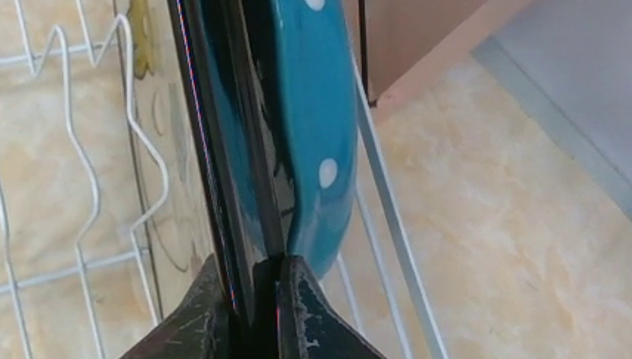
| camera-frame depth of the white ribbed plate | white ribbed plate not visible |
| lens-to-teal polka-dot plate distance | 15.7 cm |
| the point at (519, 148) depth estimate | 40.5 cm |
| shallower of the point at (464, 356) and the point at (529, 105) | the point at (464, 356) |
